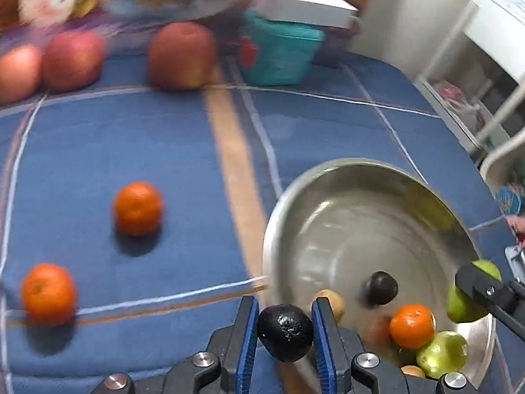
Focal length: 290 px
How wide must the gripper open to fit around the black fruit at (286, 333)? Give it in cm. 2.1cm
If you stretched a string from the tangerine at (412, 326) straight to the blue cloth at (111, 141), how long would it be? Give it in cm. 29.0cm
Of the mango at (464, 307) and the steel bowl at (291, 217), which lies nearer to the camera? the mango
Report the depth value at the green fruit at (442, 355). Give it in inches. 7.1in
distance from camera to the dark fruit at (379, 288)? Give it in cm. 21.5cm
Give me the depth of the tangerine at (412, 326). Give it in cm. 19.1cm
